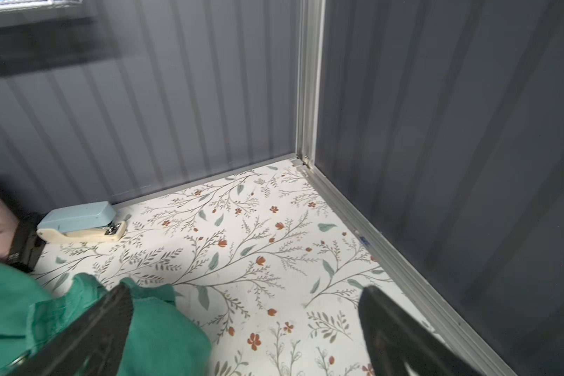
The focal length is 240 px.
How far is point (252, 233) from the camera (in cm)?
42.5
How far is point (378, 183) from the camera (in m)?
0.42
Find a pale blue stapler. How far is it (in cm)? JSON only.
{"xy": [84, 223], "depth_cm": 41.7}
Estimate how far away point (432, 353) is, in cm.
6.5
